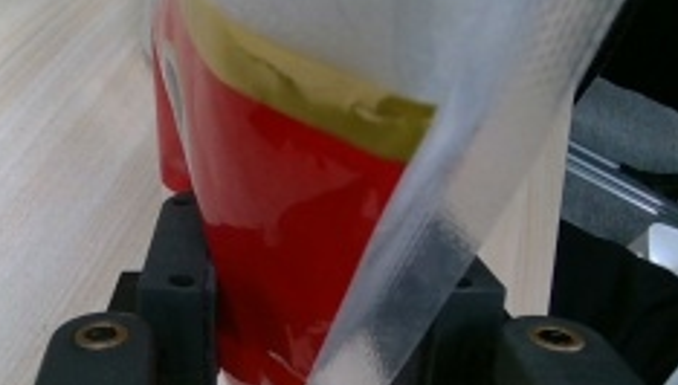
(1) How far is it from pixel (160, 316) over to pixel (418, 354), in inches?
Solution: 1.4
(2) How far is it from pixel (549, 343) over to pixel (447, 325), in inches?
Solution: 0.5
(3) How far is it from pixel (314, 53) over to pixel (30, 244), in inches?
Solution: 6.0
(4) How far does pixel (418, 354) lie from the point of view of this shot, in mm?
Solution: 87
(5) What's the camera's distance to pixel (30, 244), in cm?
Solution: 18.6
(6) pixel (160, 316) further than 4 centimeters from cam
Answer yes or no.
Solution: Yes.
